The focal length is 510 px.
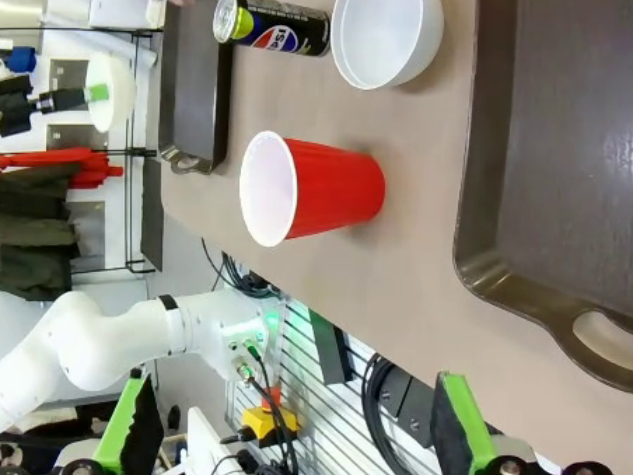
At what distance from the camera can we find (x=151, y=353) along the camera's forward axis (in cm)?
87.3

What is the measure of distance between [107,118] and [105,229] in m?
4.189

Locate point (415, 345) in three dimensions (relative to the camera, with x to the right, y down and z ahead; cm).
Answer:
(8.9, 9.6, 44.2)

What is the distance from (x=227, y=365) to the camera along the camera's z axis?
954 millimetres

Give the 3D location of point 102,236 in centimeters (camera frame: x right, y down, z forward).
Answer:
(-201.7, -1.5, 451.7)

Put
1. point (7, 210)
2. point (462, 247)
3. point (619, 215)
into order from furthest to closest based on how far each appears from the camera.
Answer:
point (7, 210)
point (462, 247)
point (619, 215)

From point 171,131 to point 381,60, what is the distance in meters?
0.611

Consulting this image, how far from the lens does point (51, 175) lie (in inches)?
162.46

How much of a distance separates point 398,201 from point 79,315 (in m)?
0.621

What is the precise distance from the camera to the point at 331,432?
2.669 feet

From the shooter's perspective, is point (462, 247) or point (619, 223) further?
point (462, 247)

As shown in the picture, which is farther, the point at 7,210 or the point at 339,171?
the point at 7,210

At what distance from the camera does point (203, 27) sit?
2.571 ft

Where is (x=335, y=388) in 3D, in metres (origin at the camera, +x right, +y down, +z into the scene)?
(0.032, 0.243, 0.795)

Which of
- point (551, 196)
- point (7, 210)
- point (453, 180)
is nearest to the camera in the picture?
point (551, 196)

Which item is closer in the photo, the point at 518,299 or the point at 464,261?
the point at 518,299

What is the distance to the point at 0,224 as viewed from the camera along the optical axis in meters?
3.869

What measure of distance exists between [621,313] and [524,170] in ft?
0.390

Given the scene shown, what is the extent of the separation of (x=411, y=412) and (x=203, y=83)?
594 mm

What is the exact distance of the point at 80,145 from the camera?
4261mm

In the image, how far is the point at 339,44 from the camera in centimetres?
42.8

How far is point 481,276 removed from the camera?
0.353 meters

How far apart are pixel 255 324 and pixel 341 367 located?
9.28 inches
